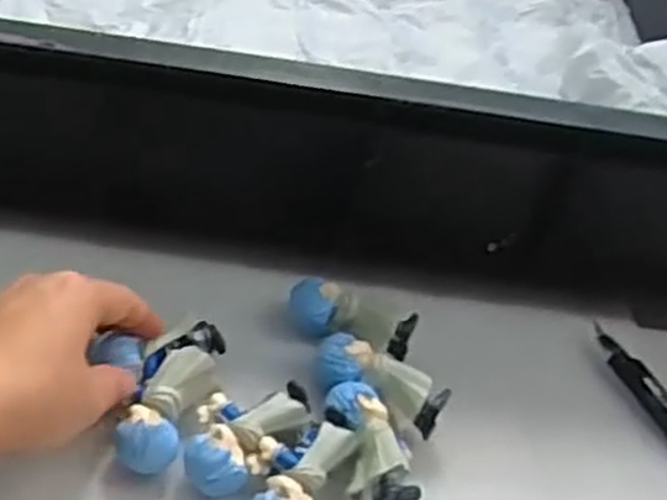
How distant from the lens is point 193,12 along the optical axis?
54.9cm

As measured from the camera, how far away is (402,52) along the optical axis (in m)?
0.58

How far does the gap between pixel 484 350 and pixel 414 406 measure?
6.9 cm

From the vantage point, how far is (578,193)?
511 millimetres

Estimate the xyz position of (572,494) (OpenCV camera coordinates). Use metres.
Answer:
(0.103, 0.106, 0.444)

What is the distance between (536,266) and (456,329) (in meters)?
0.07

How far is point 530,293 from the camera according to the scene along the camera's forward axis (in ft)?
1.74

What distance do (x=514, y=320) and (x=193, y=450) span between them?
0.20m

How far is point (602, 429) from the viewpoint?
0.48 meters

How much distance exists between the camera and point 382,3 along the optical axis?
0.62m

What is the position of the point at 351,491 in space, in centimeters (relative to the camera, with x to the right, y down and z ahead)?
(0.5, 10.1, 40.6)

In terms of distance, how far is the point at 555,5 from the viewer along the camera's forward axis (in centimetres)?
66.1

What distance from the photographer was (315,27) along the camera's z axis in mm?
584

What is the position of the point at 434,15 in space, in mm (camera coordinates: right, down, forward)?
(69, -164, 628)

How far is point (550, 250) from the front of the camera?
1.724ft
